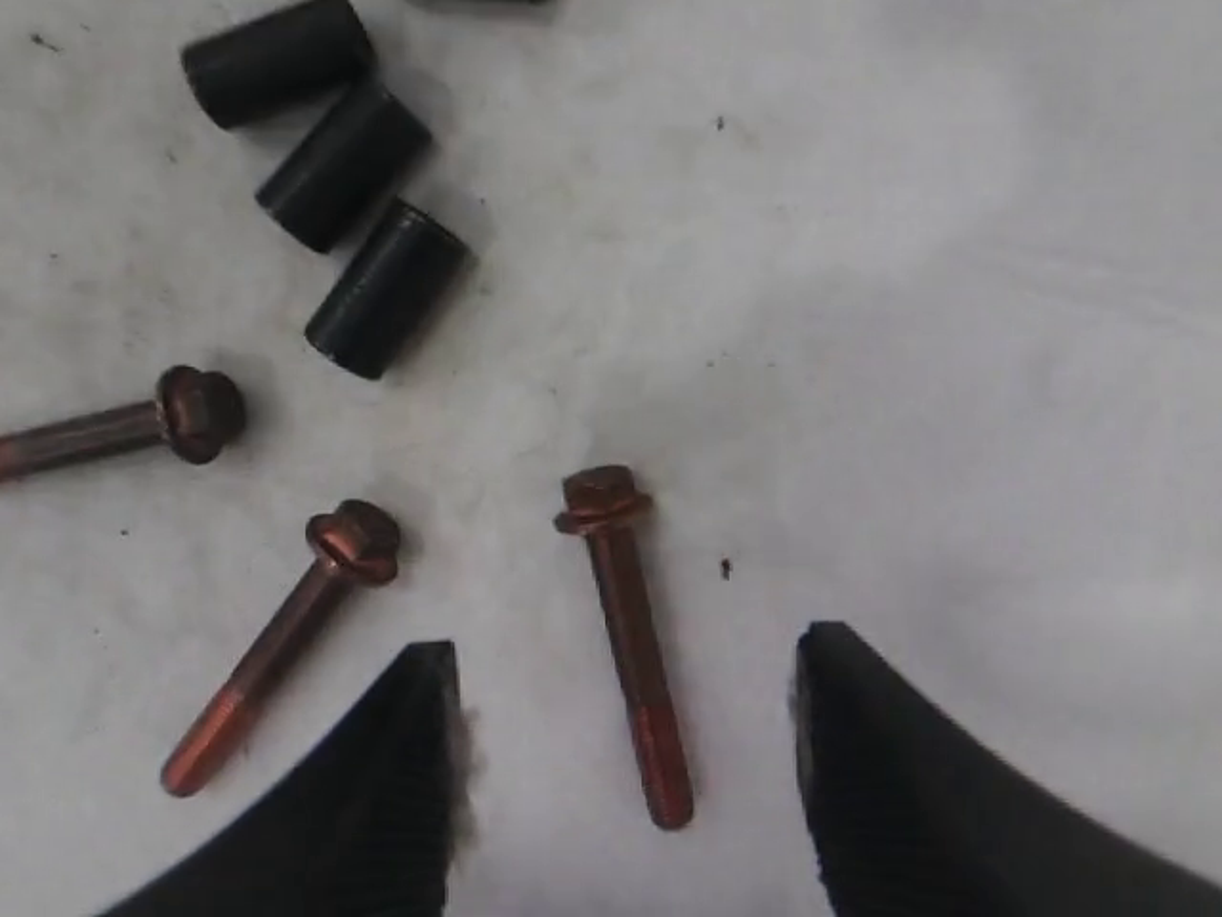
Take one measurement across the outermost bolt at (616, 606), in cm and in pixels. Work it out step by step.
Actual size: about 7.1 cm
Opposite edges: (596, 467), (643, 794)
Size in pixels = sqrt((643 - 596)^2 + (794 - 467)^2) = 330 px
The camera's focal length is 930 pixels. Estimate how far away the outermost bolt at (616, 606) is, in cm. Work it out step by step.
Distance = focal length * actual size / size in pixels = 930 * 7.1 / 330 = 20.0 cm
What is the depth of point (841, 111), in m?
0.191
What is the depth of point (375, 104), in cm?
18.0
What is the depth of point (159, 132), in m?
0.196
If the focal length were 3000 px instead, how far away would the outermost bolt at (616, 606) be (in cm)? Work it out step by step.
Distance = focal length * actual size / size in pixels = 3000 * 7.1 / 330 = 64.5 cm
